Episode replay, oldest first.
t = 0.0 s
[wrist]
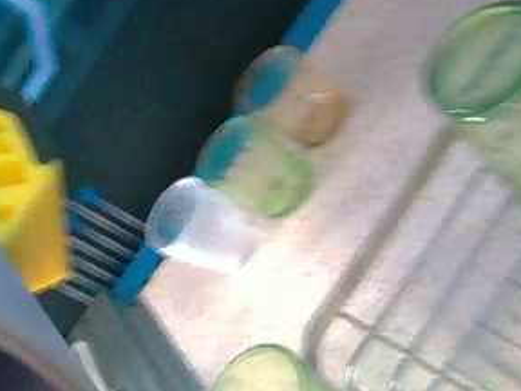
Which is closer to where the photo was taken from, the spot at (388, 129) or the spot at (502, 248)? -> The spot at (502, 248).
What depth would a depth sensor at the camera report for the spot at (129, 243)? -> Approx. 0.834 m.
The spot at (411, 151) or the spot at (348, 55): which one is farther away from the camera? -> The spot at (348, 55).
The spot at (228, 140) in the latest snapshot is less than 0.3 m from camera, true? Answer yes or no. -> No.
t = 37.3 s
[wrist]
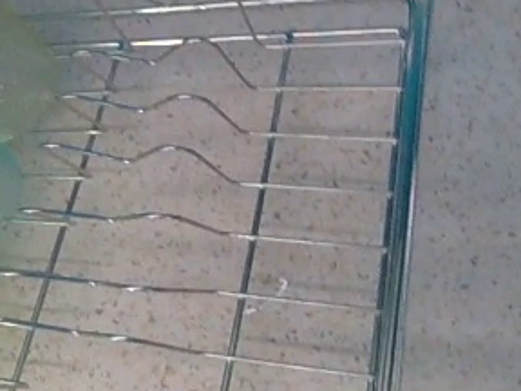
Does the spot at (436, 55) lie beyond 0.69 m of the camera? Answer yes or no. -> No.
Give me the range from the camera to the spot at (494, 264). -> Approx. 0.353 m.
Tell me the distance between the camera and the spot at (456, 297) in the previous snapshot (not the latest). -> Approx. 0.488 m.
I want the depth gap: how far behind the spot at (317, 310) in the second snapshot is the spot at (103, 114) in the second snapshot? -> Approx. 0.092 m.
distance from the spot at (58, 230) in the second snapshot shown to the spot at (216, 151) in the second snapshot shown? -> Approx. 0.106 m.
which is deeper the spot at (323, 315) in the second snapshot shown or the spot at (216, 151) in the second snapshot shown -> The spot at (216, 151) in the second snapshot shown.
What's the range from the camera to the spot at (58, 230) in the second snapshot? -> Approx. 0.417 m.
